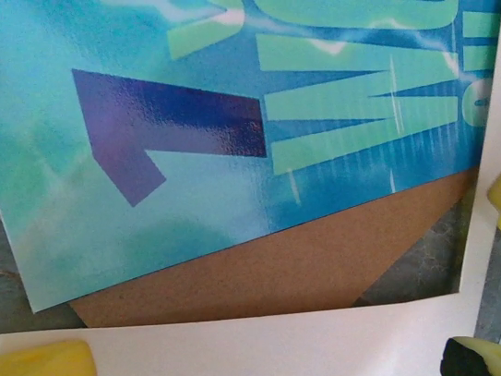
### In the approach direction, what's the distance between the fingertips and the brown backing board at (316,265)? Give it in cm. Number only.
4.5

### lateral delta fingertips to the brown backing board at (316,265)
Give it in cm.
right: 2.0

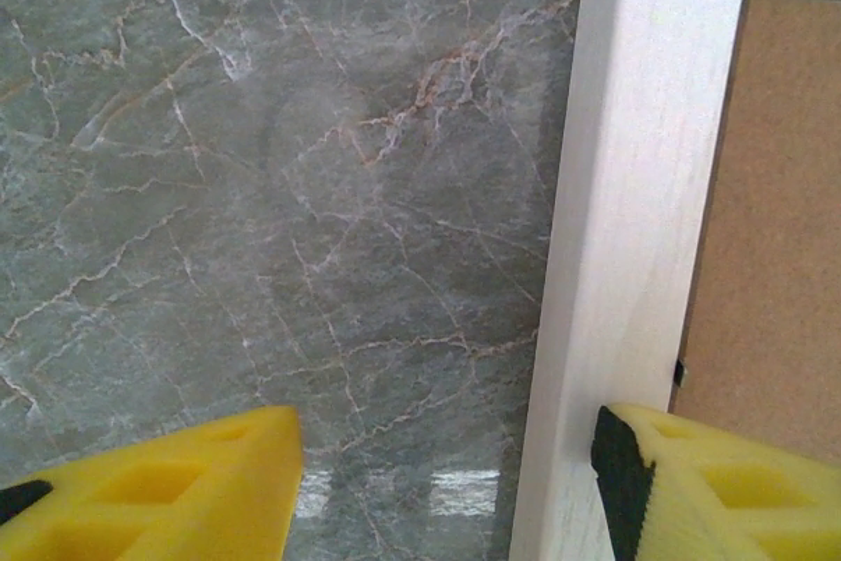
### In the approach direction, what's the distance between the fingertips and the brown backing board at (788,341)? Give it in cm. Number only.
1.6

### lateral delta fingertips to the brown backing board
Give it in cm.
right: 6.5

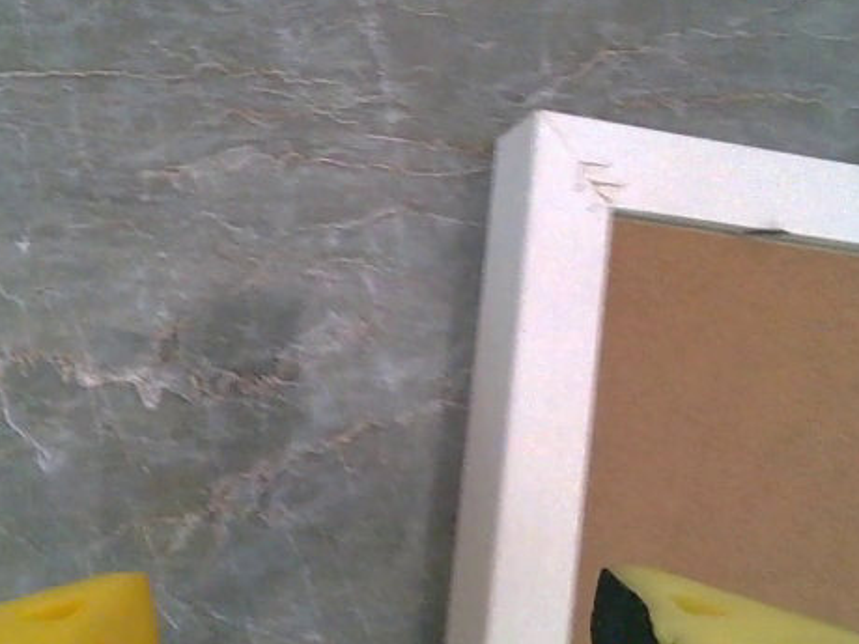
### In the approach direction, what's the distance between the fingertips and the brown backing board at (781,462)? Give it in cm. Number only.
7.7

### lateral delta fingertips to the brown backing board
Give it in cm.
right: 9.8

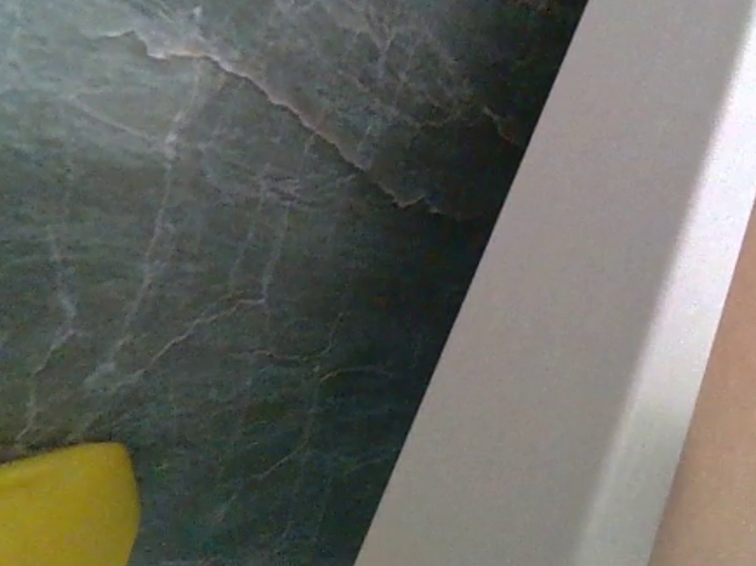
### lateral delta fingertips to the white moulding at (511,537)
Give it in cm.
right: 0.6

